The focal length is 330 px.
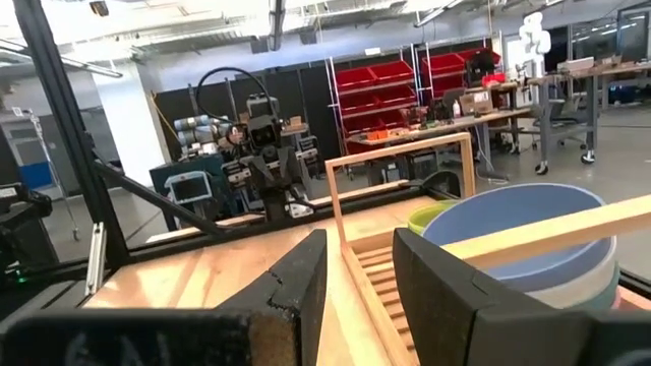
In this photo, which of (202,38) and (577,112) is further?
(202,38)

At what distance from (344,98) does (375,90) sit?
1.429 ft

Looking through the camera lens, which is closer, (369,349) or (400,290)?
(400,290)

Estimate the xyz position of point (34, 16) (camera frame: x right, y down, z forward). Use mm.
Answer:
(-532, -308, 591)

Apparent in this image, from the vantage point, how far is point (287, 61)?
494.1 centimetres

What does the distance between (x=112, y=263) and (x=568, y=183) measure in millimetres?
3532

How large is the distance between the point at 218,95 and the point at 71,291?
13.332 feet

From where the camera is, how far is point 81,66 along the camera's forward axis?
445.1cm

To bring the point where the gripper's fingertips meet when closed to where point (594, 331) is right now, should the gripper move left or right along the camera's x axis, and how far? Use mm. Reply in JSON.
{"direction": "right", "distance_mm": 18}

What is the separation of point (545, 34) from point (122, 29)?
4892mm

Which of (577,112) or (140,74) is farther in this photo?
(140,74)

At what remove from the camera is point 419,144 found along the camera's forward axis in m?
0.542

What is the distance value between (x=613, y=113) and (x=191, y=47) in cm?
691.3

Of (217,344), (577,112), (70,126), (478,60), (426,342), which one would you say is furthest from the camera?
(478,60)

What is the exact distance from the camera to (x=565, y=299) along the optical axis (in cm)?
21.8

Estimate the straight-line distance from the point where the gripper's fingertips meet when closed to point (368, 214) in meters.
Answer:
0.652

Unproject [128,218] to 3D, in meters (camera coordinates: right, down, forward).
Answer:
(-2.350, 0.381, 3.864)

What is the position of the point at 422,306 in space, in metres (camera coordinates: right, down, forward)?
(0.024, 0.030, 0.081)

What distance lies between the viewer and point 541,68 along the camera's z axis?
10.406 ft

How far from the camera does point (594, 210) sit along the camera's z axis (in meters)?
0.187

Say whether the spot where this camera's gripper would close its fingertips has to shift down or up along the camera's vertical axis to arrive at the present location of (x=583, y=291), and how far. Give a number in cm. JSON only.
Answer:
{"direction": "down", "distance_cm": 5.2}

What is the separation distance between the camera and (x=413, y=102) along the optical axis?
441.7 cm

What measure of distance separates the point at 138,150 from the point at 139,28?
1.668 meters

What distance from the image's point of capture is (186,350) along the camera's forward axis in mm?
36

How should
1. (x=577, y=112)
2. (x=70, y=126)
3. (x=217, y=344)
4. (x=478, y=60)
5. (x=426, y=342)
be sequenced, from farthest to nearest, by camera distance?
1. (x=478, y=60)
2. (x=577, y=112)
3. (x=70, y=126)
4. (x=426, y=342)
5. (x=217, y=344)

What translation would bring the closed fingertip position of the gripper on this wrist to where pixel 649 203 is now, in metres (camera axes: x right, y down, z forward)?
(0.173, -0.008, 0.075)

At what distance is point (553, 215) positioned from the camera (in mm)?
297
